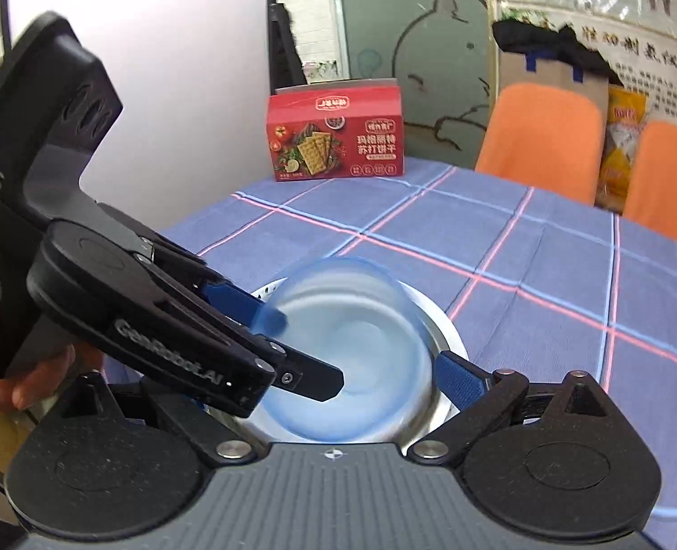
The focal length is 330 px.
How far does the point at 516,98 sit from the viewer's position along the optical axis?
0.770 metres

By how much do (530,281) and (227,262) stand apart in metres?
0.348

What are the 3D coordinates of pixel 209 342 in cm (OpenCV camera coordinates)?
(-3.5, 1.8, 8.5)

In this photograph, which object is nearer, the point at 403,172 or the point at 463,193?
the point at 463,193

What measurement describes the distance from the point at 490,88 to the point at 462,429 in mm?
1547

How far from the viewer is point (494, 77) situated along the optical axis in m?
1.110

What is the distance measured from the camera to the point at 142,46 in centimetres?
43.3

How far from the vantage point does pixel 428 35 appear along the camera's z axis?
1.228 metres

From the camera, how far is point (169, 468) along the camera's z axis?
0.046 meters

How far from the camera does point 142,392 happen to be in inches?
2.96

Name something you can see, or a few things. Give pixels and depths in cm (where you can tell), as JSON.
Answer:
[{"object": "steel bowl", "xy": [446, 336]}, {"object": "blue bowl", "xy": [358, 336], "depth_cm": 16.0}]

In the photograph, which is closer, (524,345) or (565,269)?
(524,345)

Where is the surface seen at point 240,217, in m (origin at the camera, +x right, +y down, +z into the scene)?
(-0.147, -0.086, 0.488)

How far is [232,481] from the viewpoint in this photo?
46mm

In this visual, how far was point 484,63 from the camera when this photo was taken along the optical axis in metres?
1.146

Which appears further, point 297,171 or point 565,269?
point 297,171

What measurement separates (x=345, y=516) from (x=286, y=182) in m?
0.580

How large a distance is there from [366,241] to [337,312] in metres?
0.247
